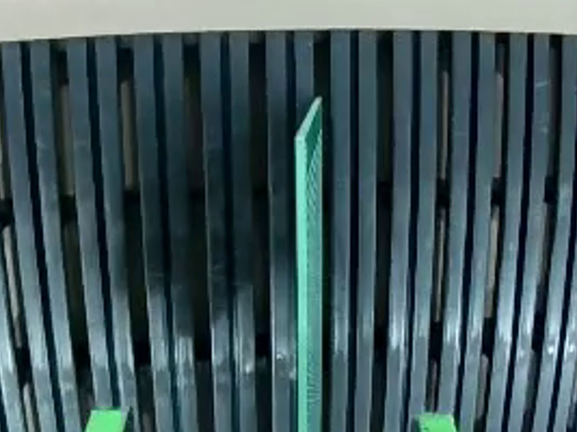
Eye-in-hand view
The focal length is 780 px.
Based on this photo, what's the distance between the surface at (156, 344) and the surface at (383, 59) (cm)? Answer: 9 cm
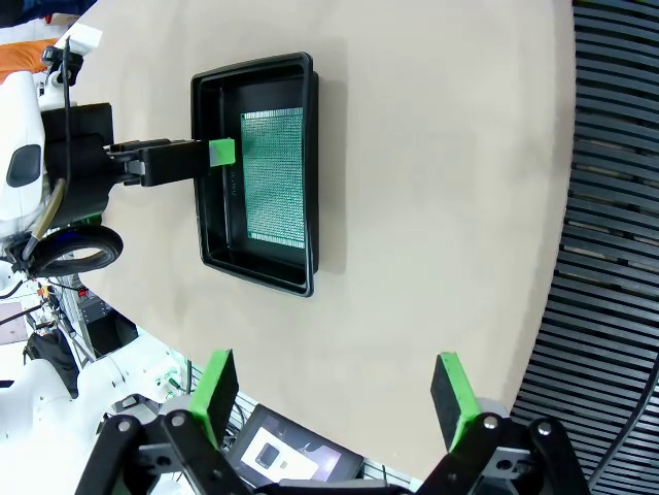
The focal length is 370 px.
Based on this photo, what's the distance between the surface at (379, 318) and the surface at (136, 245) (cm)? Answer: 41 cm
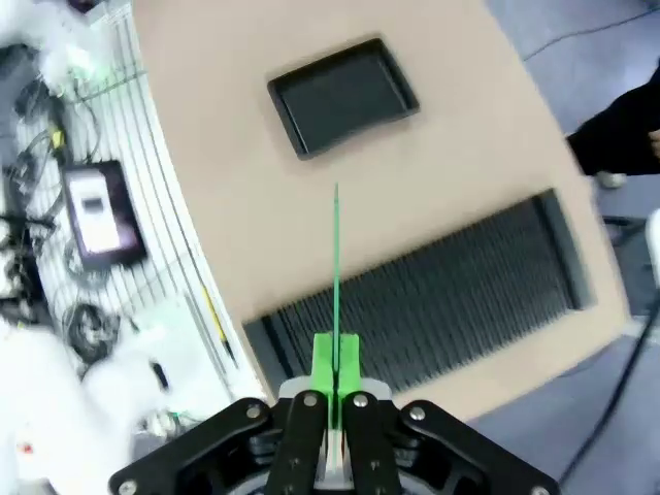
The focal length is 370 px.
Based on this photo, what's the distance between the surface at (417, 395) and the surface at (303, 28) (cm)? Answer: 61 cm
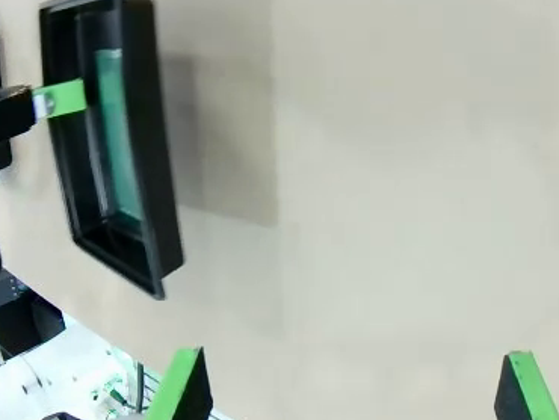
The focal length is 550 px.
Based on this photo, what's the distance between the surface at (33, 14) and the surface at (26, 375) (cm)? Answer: 58 cm
